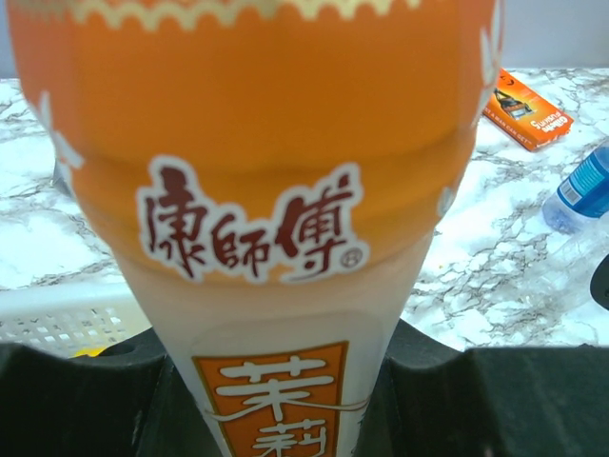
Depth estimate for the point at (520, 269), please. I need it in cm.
Roughly 46 centimeters.
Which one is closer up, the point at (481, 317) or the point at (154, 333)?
Looks like the point at (154, 333).
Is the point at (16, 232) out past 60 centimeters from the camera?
No.
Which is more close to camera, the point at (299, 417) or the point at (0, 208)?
the point at (299, 417)
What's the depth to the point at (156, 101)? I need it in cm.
Close to 4 centimeters.
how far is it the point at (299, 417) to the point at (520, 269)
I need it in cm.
Roughly 46 centimeters.
